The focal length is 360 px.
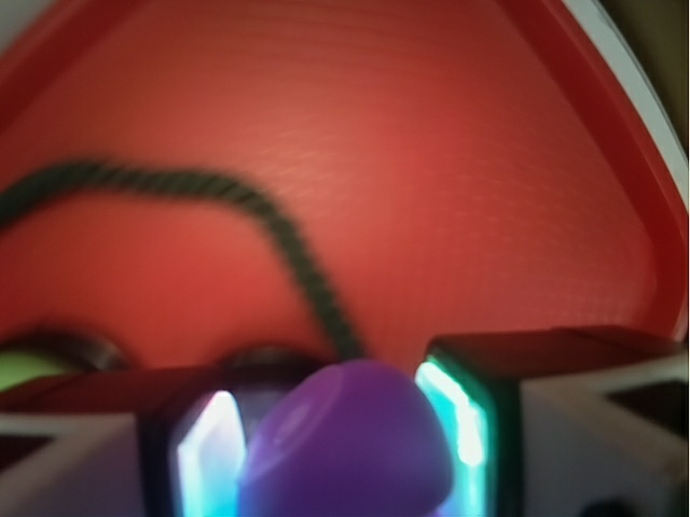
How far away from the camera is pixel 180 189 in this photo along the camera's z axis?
0.155 meters

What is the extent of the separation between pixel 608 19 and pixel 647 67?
0.112 ft

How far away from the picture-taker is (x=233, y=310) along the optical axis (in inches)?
6.33

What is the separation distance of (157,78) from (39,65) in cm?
5.4

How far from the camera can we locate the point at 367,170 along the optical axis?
0.521 ft

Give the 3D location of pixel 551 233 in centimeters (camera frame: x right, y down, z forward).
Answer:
(10.8, -1.5, 16.7)

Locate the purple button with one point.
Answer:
(350,442)

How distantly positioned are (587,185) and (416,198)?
3.43 inches

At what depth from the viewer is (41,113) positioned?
0.148 metres

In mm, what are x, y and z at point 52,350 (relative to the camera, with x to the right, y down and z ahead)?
(-112, 35, 136)

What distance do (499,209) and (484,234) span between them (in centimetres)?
1.4

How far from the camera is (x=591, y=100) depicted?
0.157 meters

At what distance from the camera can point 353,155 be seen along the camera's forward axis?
0.158m

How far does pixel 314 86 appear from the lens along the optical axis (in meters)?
0.154

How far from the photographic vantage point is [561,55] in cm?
15.3
